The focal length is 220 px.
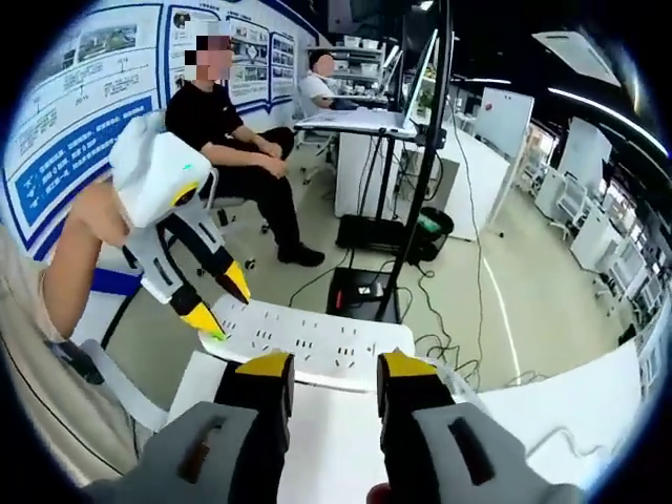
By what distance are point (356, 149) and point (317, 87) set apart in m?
0.787

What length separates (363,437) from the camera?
0.148 meters

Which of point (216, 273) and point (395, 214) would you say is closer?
point (216, 273)

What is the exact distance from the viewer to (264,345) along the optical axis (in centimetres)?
19.6

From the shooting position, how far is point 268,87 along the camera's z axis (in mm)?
2182

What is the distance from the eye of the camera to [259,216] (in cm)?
164.9

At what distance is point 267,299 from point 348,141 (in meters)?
1.063

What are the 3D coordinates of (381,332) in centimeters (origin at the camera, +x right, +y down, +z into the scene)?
(4.9, 8.1, 22.0)

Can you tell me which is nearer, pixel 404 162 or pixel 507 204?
pixel 404 162

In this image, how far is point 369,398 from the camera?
176 millimetres

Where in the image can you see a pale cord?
[462, 380]

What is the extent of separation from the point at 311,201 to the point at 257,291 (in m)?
1.003

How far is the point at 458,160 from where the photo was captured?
118.4cm

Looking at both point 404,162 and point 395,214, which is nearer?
point 404,162

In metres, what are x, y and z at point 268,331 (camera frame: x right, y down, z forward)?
(-0.068, 0.077, 0.209)

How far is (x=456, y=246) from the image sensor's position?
1545mm

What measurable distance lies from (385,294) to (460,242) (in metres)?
1.010

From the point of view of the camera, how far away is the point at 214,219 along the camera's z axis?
1570mm

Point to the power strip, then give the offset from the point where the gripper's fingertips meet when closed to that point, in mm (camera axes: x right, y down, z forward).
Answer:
[315,341], offset (-31, 29, 78)
